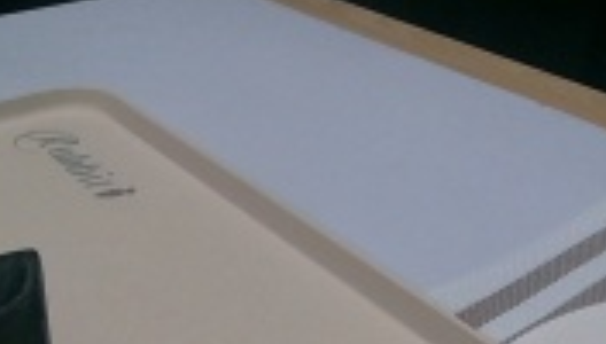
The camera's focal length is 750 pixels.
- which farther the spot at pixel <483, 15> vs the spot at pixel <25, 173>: The spot at pixel <483, 15>
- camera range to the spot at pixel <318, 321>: 28.8 cm
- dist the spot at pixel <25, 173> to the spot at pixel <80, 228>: 6.9 cm
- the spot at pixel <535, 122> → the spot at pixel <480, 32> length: 111.3 cm
